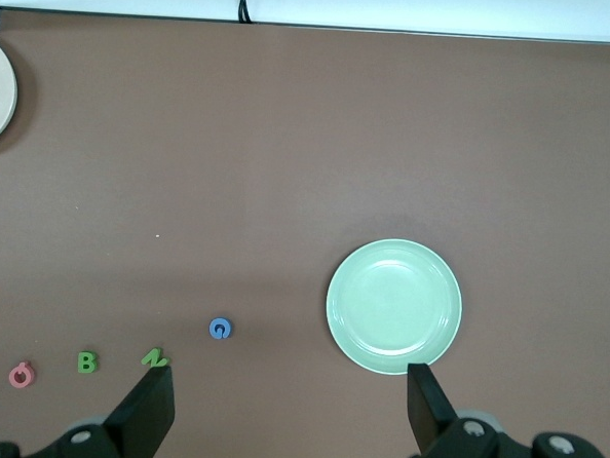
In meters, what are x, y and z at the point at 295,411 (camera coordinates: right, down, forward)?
(-0.014, 0.276, 0.602)

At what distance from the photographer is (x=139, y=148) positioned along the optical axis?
0.62 meters

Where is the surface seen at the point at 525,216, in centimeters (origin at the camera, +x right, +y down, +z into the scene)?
(33.6, -2.0, 59.3)

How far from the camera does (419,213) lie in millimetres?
600

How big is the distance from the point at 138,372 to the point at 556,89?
77.4 centimetres

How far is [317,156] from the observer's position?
60.8 centimetres

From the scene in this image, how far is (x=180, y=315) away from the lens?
0.61m

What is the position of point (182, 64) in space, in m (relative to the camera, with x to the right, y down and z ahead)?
(-0.190, -0.256, 0.618)

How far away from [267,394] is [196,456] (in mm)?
143

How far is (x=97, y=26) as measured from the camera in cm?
62.4

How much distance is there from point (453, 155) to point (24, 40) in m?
0.69

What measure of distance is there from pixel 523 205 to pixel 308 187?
12.95 inches

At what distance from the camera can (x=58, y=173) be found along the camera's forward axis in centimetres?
62.2

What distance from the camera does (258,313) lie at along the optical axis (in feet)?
1.99

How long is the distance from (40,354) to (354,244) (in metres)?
0.51

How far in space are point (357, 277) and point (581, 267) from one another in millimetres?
343

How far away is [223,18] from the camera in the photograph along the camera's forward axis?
0.62 m

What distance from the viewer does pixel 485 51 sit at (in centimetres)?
60.0
